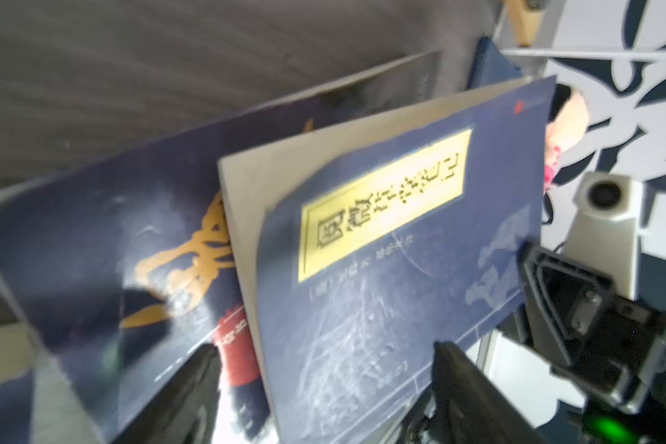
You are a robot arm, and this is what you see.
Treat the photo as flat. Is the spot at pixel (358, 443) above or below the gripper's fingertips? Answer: below
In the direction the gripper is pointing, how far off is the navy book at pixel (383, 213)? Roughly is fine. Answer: 0.04 m
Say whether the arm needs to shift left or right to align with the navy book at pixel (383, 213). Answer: right
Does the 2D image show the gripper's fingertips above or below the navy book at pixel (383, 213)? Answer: below
